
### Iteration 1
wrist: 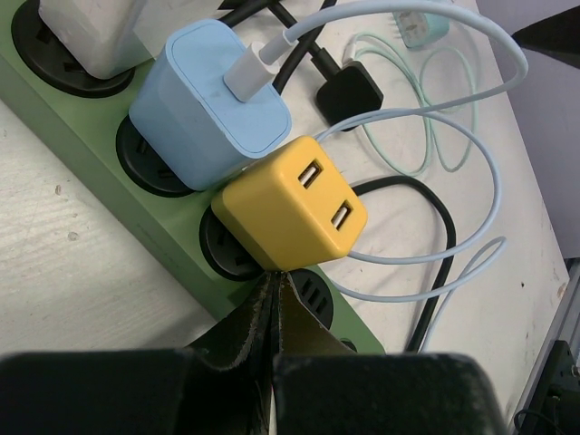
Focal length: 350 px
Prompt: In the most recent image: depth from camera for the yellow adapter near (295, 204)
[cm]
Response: 10.6 centimetres

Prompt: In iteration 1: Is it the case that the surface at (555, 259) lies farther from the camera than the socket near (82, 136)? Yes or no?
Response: yes


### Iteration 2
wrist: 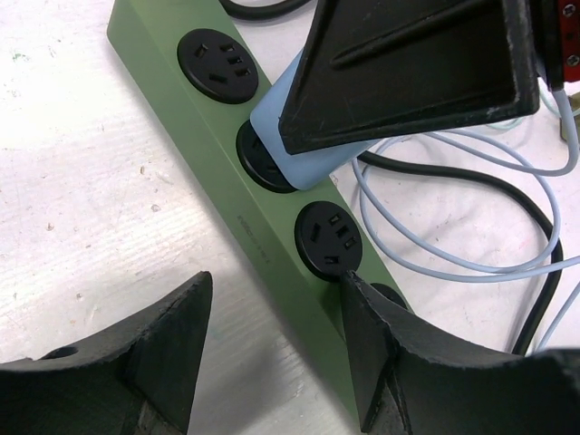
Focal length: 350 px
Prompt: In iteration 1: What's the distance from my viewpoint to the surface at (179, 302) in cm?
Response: 15.0 centimetres

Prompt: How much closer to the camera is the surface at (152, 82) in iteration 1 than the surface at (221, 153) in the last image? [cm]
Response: 4.3 centimetres

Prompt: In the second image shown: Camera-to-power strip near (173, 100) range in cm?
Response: 15.0 centimetres

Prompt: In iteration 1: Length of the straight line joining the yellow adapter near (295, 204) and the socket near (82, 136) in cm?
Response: 7.4 centimetres

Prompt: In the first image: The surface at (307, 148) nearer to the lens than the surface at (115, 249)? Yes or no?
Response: yes

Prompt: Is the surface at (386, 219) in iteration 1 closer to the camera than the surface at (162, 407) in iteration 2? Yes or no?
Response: no

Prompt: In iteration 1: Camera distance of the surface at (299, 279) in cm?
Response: 15.5 centimetres

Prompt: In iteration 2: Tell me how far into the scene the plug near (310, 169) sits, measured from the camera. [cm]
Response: 13.7 centimetres

